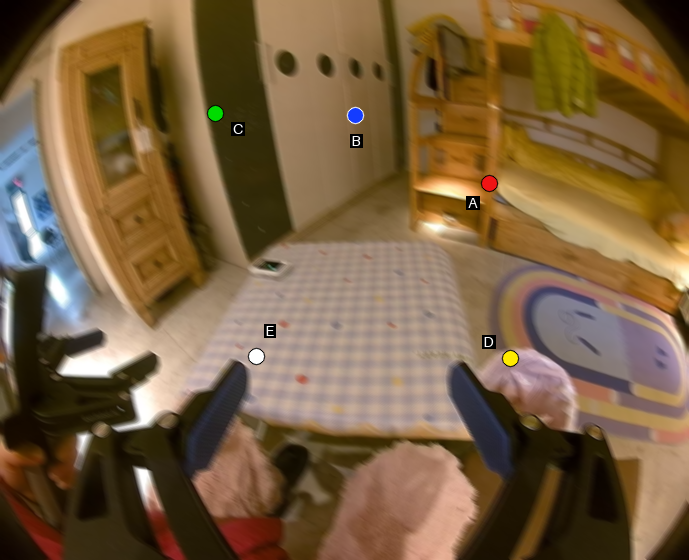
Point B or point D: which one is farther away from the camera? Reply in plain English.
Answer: Checking point B against point D, the farther from the camera turns out to be point B.
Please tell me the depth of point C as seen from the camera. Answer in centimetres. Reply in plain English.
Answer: Measured from the camera, point C is 89.3 cm away.
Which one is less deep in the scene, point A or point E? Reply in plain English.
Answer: Between point A and point E, the one closer to the camera is point E.
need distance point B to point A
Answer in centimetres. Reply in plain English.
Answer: The real-world distance between point B and point A is approximately 118.5 cm.
